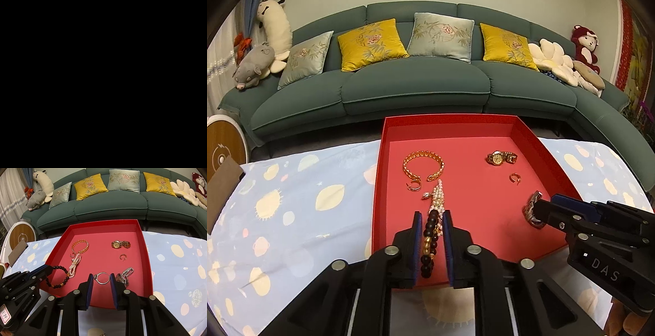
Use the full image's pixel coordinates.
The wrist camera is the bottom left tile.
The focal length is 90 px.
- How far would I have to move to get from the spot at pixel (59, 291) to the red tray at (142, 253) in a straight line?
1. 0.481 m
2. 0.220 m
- 2.
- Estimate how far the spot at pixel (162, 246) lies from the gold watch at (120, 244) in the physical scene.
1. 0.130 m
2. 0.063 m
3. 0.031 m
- 1.
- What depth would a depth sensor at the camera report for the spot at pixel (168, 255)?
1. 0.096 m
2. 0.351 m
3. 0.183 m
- 3.
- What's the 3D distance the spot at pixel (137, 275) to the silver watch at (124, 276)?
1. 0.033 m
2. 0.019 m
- 1.
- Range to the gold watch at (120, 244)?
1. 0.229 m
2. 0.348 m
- 1.
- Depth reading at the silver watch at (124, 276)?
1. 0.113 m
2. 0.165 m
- 2.
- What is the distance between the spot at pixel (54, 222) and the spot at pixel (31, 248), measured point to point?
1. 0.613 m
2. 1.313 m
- 1.
